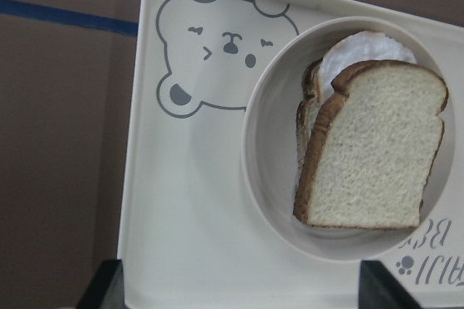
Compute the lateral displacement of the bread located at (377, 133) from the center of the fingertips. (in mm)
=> 113 mm to the right
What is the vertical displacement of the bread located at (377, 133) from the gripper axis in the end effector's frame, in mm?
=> 41 mm up
